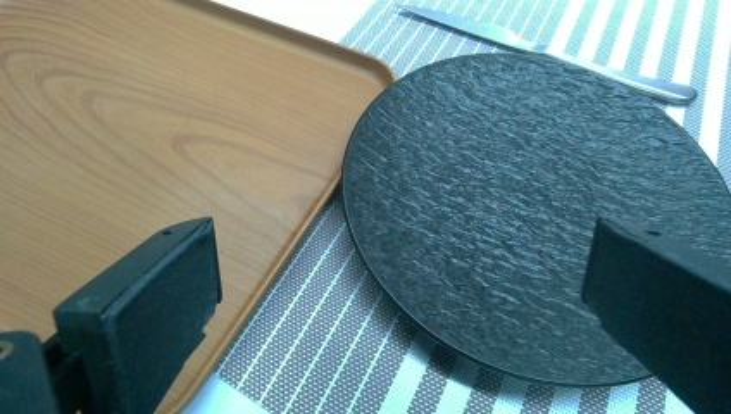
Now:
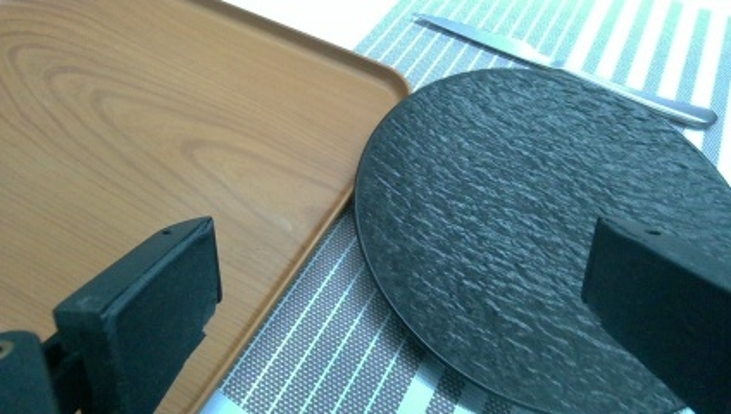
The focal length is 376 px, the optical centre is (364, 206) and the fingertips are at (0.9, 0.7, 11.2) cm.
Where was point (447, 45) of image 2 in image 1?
[431, 34]
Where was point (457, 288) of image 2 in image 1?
[446, 266]
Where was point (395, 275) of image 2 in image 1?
[384, 255]
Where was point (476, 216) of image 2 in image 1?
[463, 197]
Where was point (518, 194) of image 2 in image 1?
[503, 174]
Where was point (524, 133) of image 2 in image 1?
[509, 116]
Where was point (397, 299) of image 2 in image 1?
[387, 278]
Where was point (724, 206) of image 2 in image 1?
[704, 176]
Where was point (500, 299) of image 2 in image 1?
[488, 275]
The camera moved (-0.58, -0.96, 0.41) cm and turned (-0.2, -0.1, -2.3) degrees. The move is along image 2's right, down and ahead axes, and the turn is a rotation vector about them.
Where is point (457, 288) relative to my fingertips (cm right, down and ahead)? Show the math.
Match in image 1: (446, 266)
Lens distortion: small
Without the rotation = (446, 266) rotated by (0.2, 0.1, 2.3) degrees = (444, 268)
Parallax in y = 268 - 288 = -20 px
Pixels from centre = 268 - 206 = 62 px
Depth = (focal length * move down - pixels from centre * move ahead) / parallax = (376 * (-0.96) - 62 * 0.41) / (-20) = (-360.96 - 25.42) / (-20) = -386.38 / (-20) = 19.3 cm
Right of the camera = (x - centre x) * depth / focal length = (457 - 364) * 19.3 / 376 = 4.8 cm
Down from the camera = (y - centre y) * depth / focal length = (288 - 206) * 19.3 / 376 = 4.2 cm
Offset = (right, down, depth) - fingertips = (4.8, 4.2, 19.3) - (0.9, 0.7, 11.2) = (3.9, 3.5, 8.1) cm
Between the fingers? no
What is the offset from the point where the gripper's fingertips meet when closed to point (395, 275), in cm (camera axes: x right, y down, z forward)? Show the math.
Match in image 1: (384, 255)
Lens distortion: small
Without the rotation = (384, 255) rotated by (0.2, 0.1, 2.3) degrees = (383, 254)
Parallax in y = 254 - 275 = -21 px
Pixels from centre = 254 - 206 = 48 px
Depth = (focal length * move down - pixels from centre * move ahead) / parallax = (376 * (-0.96) - 48 * 0.41) / (-21) = (-360.96 - 19.68) / (-21) = -380.64 / (-21) = 18.1 cm
Right of the camera = (x - centre x) * depth / focal length = (395 - 364) * 18.1 / 376 = 1.5 cm
Down from the camera = (y - centre y) * depth / focal length = (275 - 206) * 18.1 / 376 = 3.3 cm
Offset = (right, down, depth) - fingertips = (1.5, 3.3, 18.1) - (0.9, 0.7, 11.2) = (0.6, 2.6, 6.9) cm
Between the fingers? no
